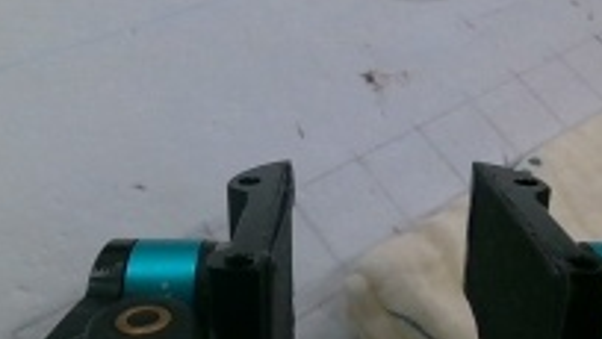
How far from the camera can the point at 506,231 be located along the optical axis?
0.276ft

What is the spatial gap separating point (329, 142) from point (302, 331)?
47mm

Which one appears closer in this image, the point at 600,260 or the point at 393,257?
the point at 600,260

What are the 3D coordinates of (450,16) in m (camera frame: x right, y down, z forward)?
(0.043, -0.044, 0.185)

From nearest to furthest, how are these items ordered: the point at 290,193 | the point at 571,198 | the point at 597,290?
the point at 597,290
the point at 290,193
the point at 571,198

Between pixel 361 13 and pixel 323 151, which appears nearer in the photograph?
pixel 323 151

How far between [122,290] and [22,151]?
2.58 inches

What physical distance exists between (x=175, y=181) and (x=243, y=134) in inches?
0.79

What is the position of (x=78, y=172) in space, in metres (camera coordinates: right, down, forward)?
(-0.045, 0.001, 0.131)

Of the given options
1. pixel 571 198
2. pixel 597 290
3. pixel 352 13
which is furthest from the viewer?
pixel 352 13

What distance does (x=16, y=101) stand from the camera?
0.450 feet

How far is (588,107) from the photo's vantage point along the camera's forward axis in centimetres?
17.6

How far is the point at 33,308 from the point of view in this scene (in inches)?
4.48

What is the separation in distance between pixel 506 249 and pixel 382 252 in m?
0.024

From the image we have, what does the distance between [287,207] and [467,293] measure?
3.1 centimetres

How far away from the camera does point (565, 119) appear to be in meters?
0.171

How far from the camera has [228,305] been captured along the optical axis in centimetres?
7.2

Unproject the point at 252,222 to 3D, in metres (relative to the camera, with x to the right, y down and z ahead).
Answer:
(-0.006, 0.007, 0.081)

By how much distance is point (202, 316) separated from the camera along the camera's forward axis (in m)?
0.078

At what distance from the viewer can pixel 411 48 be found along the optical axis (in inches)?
6.85

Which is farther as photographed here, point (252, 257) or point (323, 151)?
point (323, 151)

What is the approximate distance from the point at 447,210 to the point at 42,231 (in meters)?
0.076

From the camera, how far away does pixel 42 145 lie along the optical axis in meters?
0.133
